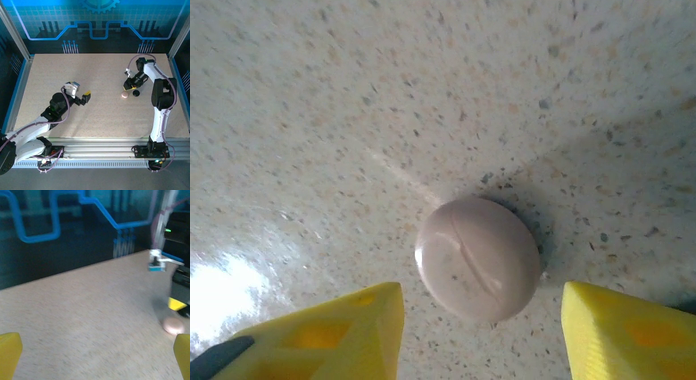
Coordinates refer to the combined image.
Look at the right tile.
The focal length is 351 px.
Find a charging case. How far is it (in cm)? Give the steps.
Location: (477, 257)
Endpoints: (432, 213), (525, 307)
Apparent size = sqrt((525 - 432)^2 + (307 - 213)^2) = 132 px
Real size: about 4.8 cm
Depth = focal length * real size / apparent size = 351 * 4.8 / 132 = 12.8 cm
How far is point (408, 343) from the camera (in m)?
0.184
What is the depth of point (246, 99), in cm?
18.5
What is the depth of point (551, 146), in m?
0.121
